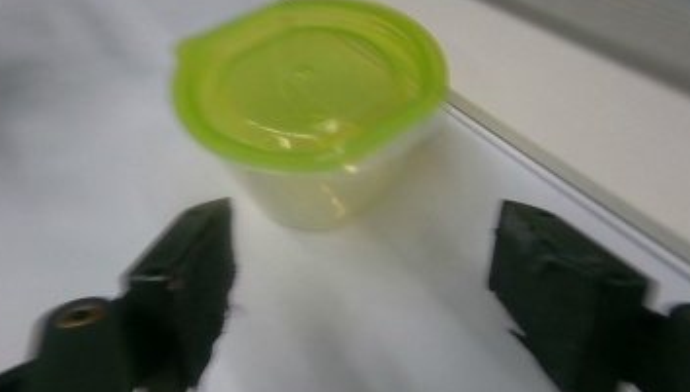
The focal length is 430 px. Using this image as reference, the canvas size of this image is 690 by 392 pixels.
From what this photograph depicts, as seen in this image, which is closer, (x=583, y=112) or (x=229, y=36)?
(x=229, y=36)

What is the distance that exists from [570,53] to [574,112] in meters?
0.049

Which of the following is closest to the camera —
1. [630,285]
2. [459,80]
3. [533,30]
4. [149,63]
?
[630,285]

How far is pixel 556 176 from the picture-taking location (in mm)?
203

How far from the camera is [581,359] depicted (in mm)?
71

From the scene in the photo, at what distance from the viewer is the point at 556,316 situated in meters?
0.077

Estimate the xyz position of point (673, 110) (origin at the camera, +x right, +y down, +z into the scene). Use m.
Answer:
(0.155, -0.040, 0.210)

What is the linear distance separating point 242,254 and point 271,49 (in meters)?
0.090

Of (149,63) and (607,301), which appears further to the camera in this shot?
(149,63)

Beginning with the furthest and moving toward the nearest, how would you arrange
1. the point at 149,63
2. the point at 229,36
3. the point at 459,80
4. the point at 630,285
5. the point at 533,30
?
1. the point at 149,63
2. the point at 533,30
3. the point at 459,80
4. the point at 229,36
5. the point at 630,285

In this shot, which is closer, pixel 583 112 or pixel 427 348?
pixel 427 348

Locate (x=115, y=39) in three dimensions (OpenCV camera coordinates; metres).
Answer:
(-0.168, -0.114, 0.303)

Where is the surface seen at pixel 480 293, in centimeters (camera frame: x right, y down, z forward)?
(5.4, 3.9, 17.1)

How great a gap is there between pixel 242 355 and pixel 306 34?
0.137 m

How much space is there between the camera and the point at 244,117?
6.19 inches

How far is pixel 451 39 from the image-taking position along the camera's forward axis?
25.6cm

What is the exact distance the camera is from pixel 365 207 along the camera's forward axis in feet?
0.657

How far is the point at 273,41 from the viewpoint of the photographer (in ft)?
0.603

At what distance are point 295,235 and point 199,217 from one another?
108mm

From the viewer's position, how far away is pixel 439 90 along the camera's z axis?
0.501 feet

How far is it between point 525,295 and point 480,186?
0.416ft

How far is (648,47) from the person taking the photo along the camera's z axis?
0.241 metres

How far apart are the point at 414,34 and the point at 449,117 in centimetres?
7.2
